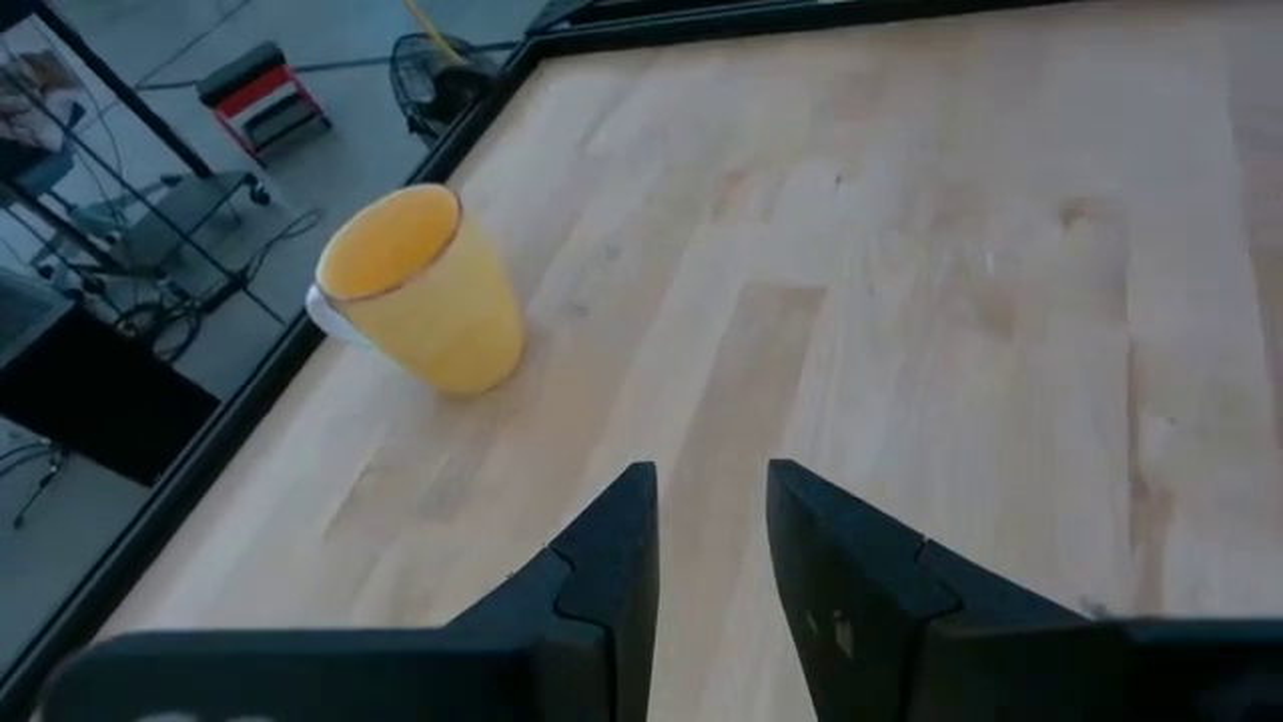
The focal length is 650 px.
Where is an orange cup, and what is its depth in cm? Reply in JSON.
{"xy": [417, 285], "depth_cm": 31.2}
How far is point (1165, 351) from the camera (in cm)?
28.3
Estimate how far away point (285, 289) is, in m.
2.29
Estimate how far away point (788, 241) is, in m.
0.40
